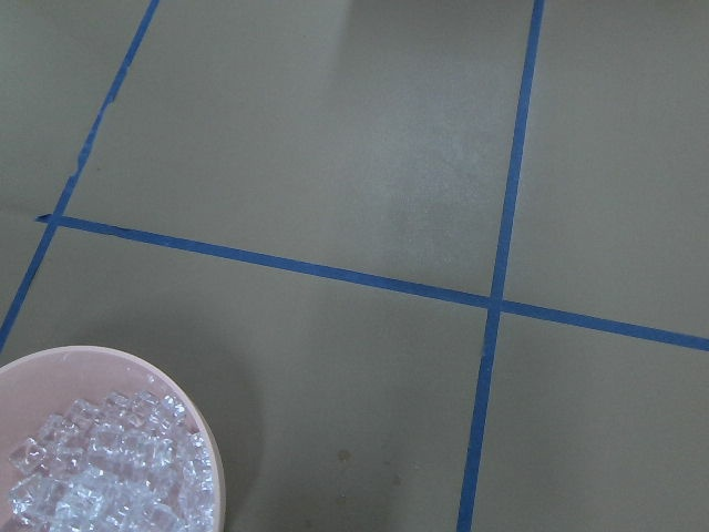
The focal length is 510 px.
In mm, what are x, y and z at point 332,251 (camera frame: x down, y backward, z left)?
(-12, -450, 20)

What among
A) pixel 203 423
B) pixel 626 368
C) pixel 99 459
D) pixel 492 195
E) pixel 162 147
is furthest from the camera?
pixel 162 147

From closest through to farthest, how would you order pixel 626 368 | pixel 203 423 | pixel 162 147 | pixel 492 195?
pixel 203 423, pixel 626 368, pixel 492 195, pixel 162 147

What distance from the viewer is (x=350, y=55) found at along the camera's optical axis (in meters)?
0.521

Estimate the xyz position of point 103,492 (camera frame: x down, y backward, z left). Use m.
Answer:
(0.157, -0.351, 0.173)

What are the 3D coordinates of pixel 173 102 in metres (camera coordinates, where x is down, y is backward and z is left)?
(-0.162, -0.513, 0.183)

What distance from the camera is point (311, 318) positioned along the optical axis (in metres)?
0.431

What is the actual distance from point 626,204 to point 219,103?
39.3 centimetres

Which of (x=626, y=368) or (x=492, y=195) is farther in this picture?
(x=492, y=195)

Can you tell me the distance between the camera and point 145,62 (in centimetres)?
53.1

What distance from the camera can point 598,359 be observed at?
408mm

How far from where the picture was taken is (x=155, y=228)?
1.530ft

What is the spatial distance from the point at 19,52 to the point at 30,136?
0.113 meters

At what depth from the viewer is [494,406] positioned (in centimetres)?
40.0

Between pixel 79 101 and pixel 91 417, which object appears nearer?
pixel 91 417

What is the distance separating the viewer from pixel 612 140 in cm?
47.4

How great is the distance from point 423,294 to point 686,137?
0.288 meters

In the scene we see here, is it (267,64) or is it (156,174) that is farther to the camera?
(267,64)

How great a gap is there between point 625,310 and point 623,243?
0.197 feet

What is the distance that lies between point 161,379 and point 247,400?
0.099m

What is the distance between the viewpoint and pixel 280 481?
38.9cm

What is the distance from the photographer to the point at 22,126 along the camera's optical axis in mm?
512

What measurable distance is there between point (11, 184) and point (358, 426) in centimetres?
40.0
